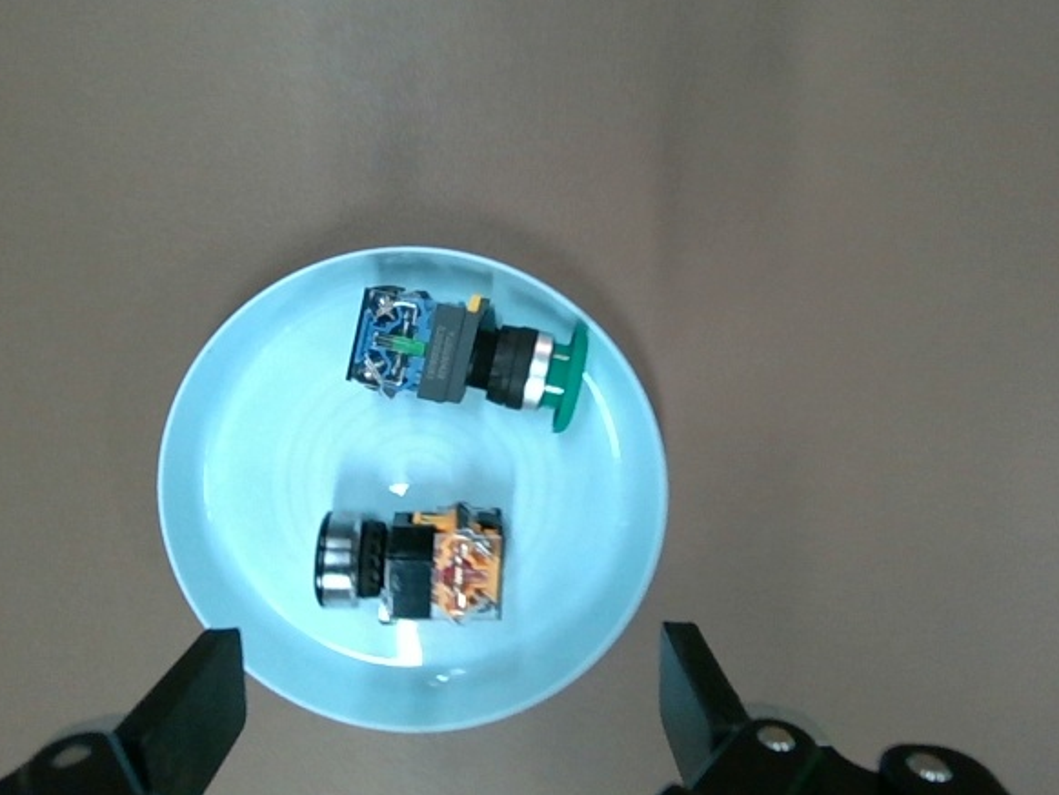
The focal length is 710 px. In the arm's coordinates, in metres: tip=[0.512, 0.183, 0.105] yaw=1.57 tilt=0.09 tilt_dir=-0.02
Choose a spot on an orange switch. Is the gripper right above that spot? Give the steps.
Orange switch: pixel (426, 566)
Spot straight below the gripper: (474, 482)
Offset right in the picture ≈ -0.016 m
Offset up in the picture ≈ -0.021 m
Picture right, in the arm's axes = (cos(yaw), sin(yaw)) = (cos(1.57), sin(1.57)) = (0.001, 1.000)
Picture up, in the arm's axes = (-sin(yaw), cos(yaw)) = (-1.000, 0.001)
Move = offset right × picture right + offset up × picture up = -0.016 × (0.001, 1.000) + (-0.021) × (-1.000, 0.001) = (0.021, -0.016) m
Target = tip + move = (0.512, 0.183) + (0.021, -0.016) = (0.533, 0.167) m
Length of the move = √(0.021² + (-0.016)²) = 0.026 m
Lined up (within 0.02 m)? 0.026 ≥ 0.02, so no
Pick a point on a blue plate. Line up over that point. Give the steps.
Blue plate: pixel (268, 457)
Spot straight below the gripper: (474, 482)
Offset right in the picture ≈ -0.079 m
Offset up in the picture ≈ 0.011 m
Picture right, in the arm's axes = (cos(yaw), sin(yaw)) = (cos(1.57), sin(1.57)) = (0.001, 1.000)
Picture up, in the arm's axes = (-sin(yaw), cos(yaw)) = (-1.000, 0.001)
Move = offset right × picture right + offset up × picture up = -0.079 × (0.001, 1.000) + 0.011 × (-1.000, 0.001) = (-0.011, -0.079) m
Target = tip + move = (0.512, 0.183) + (-0.011, -0.079) = (0.501, 0.104) m
Length of the move = √((-0.011)² + (-0.079)²) = 0.080 m
Lined up before the move (within 0.02 m)? 0.080 ≥ 0.02, so no
